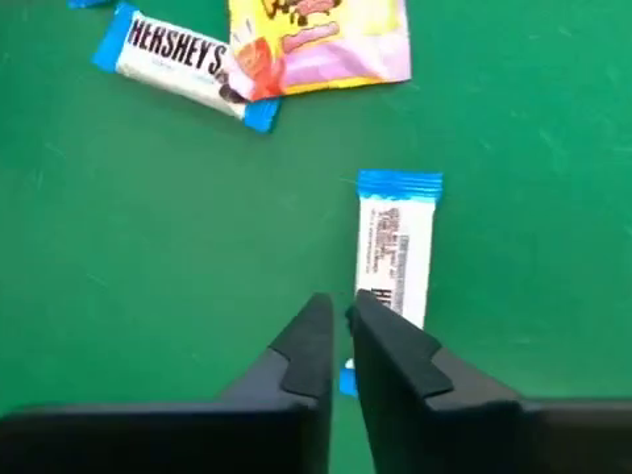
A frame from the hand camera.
Give the 3D distance separating pixel (585, 357) and pixel (470, 145). Roughly 3.6 in
Give the 3D distance separating the loose white-blue wrapped candy bar at (395, 248) and pixel (211, 104). Roughly 4.1 in
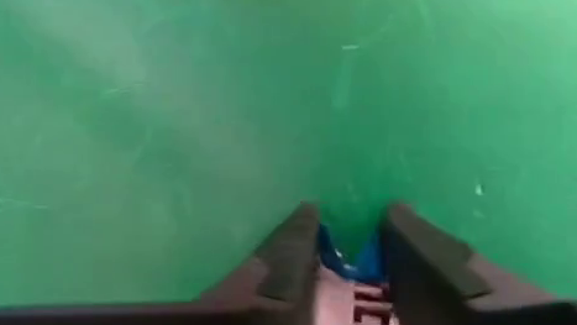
Give the 3D distance separating pixel (192, 226) and the white-blue candy packet at (350, 321). Roughly 2.0 in
Give the 3D distance separating pixel (289, 288) and pixel (551, 73). Roughly 3.9 in
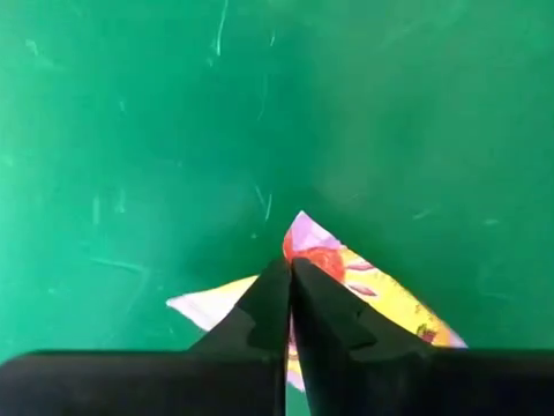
Give the 3D distance separating pixel (354, 19) and pixel (425, 187). Roughly 2.3 in
Give the 3D distance separating pixel (16, 173) and pixel (166, 277). Roughly 2.4 in
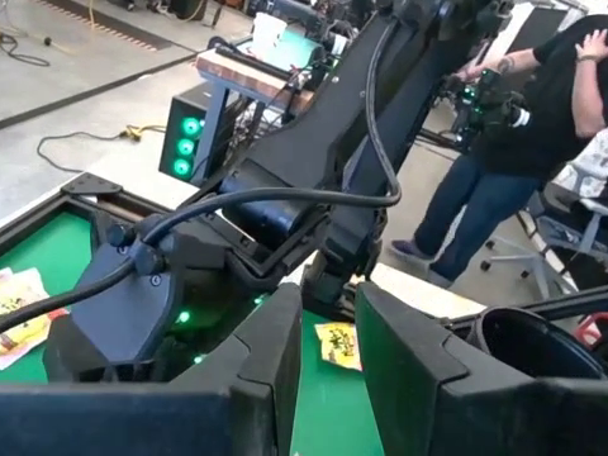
Give the 3D distance separating pixel (91, 89) and pixel (606, 228). Roughly 135.9 in
Give the 3D distance separating pixel (323, 70) and pixel (204, 152). Roughly 24.3 in
